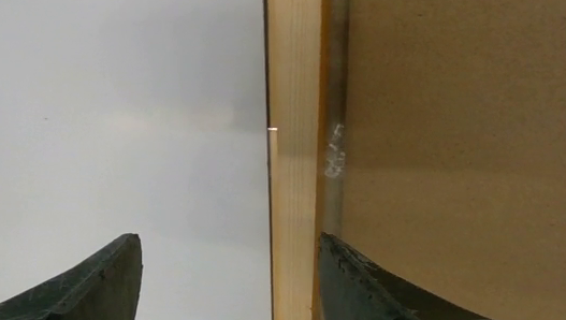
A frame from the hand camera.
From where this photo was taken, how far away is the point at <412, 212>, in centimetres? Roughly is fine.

19

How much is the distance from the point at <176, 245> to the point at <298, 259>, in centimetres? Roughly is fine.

6

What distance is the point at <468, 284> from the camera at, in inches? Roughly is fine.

8

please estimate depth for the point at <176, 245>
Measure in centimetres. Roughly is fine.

23

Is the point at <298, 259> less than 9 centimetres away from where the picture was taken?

no

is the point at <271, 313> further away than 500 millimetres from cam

no

